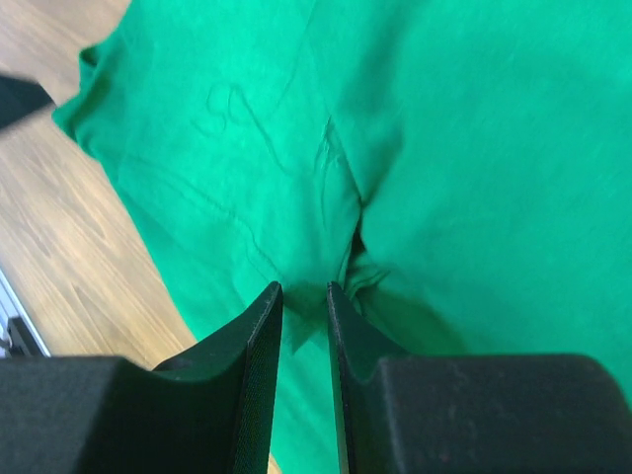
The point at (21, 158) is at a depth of 0.372 meters.
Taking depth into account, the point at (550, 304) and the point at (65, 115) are 0.286 meters apart.
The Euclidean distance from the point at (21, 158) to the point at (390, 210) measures 0.399 meters.
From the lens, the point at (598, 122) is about 0.104 meters away.
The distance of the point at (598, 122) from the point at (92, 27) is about 0.304 meters.
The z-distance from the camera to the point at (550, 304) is 0.114 meters.
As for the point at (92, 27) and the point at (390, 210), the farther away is the point at (92, 27).
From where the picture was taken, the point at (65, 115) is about 0.248 meters away.
